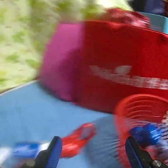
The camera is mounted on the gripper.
* **nearer to lens (the red paper bag seen at (134,68) / the blue cloth seen at (11,113)):** red paper bag
* **the blue cloth seen at (11,113) ↔ the magenta bag seen at (60,68) distance (mm):** 285
* **lens-to-red wrapper seen at (78,140) distance (mm):** 317
* **the crumpled blue plastic bag seen at (148,133) distance from lens (mm):** 241
* **camera depth of the magenta bag seen at (60,68) (mm):** 506
* **the blue-white packet seen at (28,149) observed depth (mm):** 273
